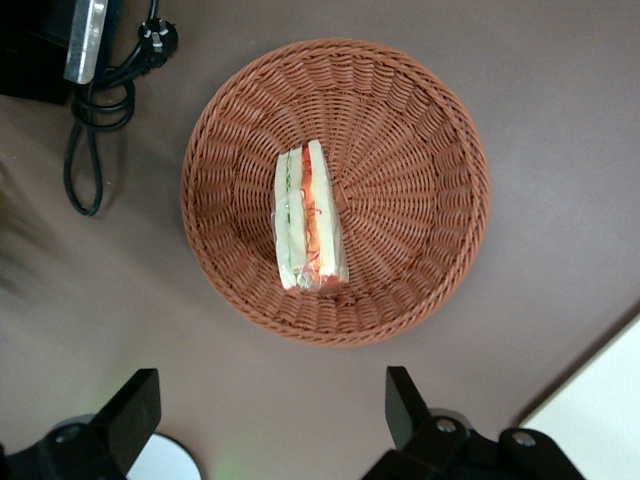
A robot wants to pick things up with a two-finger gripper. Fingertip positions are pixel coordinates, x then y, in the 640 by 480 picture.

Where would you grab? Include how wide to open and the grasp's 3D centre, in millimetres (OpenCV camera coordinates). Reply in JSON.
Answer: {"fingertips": [[269, 247], [343, 229]], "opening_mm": 68, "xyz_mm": [-15, -6, 337]}

